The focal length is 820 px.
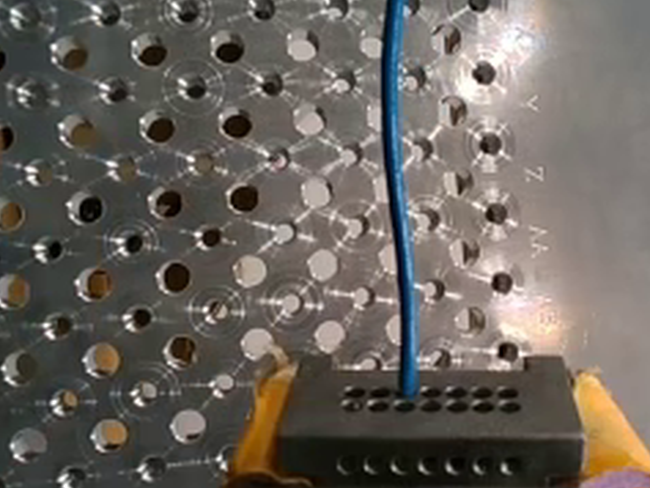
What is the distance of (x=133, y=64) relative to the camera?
0.749ft

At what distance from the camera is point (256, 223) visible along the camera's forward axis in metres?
0.229

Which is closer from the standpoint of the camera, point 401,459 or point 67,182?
point 401,459

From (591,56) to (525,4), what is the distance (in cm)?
2.4

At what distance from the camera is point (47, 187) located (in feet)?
0.740

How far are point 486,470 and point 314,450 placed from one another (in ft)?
0.073

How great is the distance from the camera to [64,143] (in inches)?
8.90

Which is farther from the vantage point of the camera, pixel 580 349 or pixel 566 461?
pixel 580 349

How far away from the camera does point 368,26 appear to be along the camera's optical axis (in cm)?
23.3

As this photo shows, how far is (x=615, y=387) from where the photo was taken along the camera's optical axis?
233 mm

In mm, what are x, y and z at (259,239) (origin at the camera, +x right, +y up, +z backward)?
(-18, 1, -228)

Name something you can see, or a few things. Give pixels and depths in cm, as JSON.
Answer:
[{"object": "connector", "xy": [429, 420], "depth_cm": 10.6}, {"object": "desk", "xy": [39, 215], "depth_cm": 22.5}]

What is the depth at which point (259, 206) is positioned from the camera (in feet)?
0.751

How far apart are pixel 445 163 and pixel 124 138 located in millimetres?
87

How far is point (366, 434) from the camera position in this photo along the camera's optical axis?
104 millimetres

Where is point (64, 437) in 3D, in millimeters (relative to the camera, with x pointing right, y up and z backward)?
(-68, -51, -223)

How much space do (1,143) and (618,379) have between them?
7.11 inches
